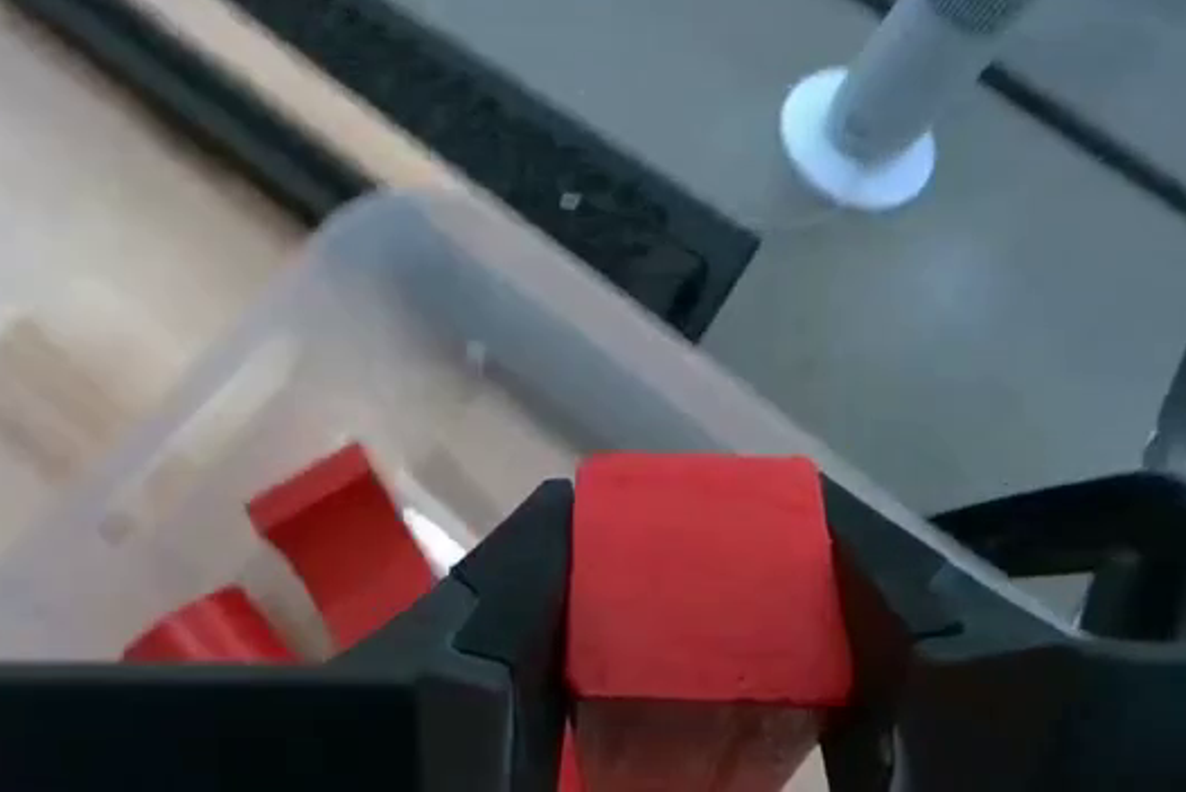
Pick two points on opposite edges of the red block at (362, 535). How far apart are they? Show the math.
Real size: about 2.8 cm
Edges: (299, 574), (398, 514)
Size in the image = sqrt((398 - 299)^2 + (574 - 514)^2) = 116 px
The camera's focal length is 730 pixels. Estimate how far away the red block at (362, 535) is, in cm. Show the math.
Depth = focal length * real size / size in the image = 730 * 2.8 / 116 = 17.6 cm
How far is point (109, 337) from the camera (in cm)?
21.3
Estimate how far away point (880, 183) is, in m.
1.327
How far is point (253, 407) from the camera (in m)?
0.213
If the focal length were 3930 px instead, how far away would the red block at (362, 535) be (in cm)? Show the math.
Depth = focal length * real size / size in the image = 3930 * 2.8 / 116 = 94.9 cm
